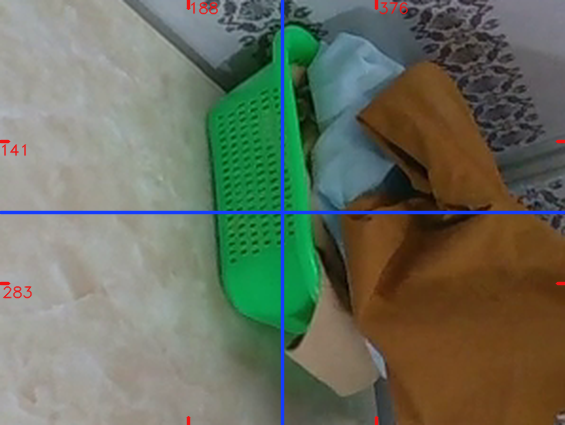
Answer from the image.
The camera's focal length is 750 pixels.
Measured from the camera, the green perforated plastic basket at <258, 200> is 58.3 cm away.
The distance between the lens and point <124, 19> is 58.5 cm.
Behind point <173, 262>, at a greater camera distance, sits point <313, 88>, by 8.5 cm.
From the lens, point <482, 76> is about 78.5 cm away.
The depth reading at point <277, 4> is 65.3 cm.
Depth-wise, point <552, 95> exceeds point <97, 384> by 39.1 cm.
